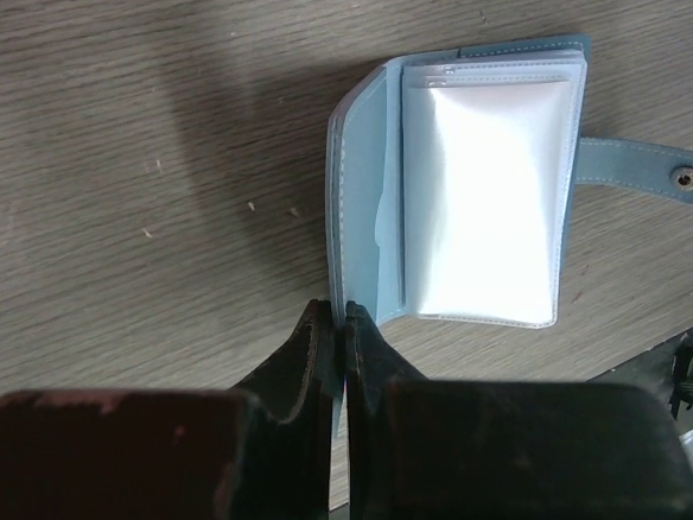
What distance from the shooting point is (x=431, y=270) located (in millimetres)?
172

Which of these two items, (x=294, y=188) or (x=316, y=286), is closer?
(x=294, y=188)

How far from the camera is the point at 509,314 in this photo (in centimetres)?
17.8

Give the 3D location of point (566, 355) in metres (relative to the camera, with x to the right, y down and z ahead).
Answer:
(0.125, 0.054, 0.264)

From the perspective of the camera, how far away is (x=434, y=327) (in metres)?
0.215

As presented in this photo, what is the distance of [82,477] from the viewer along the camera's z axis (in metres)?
0.030

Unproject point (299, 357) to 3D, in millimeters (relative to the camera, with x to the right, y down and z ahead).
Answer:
(-9, 19, 93)

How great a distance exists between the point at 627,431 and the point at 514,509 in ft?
0.033

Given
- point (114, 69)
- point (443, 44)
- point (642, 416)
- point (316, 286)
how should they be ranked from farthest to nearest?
point (316, 286)
point (443, 44)
point (114, 69)
point (642, 416)

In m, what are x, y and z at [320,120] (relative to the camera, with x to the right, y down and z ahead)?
(-0.009, -0.047, 0.155)

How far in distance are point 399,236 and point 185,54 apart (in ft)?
0.300

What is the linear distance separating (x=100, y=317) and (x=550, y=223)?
0.156 meters

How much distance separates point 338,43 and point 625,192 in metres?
0.164

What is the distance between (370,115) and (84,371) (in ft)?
0.423

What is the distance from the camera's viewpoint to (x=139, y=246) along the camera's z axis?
0.492 feet

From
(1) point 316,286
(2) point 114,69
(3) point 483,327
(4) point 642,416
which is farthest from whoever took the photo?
(3) point 483,327

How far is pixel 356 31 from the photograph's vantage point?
147mm

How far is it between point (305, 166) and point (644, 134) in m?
0.165

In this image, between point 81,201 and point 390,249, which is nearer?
point 81,201

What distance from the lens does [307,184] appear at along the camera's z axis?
0.163 metres

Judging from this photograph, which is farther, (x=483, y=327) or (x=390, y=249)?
(x=483, y=327)

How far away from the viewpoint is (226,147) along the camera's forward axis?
147 millimetres

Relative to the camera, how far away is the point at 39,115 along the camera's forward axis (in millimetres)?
125
